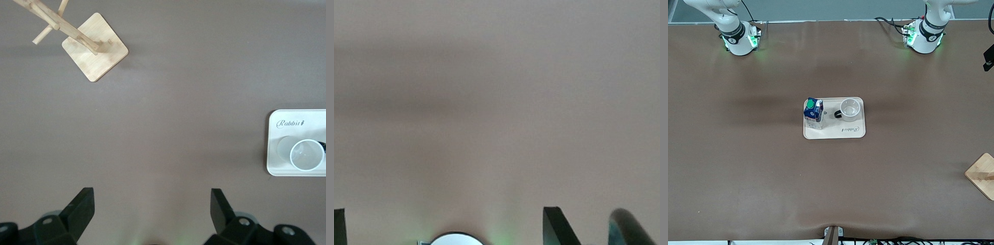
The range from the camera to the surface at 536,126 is 0.68 meters.
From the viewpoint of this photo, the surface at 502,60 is 0.63 meters away.
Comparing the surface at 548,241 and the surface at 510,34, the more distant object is the surface at 510,34.
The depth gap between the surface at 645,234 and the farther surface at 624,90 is 0.54 meters.
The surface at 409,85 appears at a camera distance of 0.65 meters.
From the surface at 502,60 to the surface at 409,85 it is 0.19 meters.
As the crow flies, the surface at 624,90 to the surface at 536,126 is 0.18 meters.
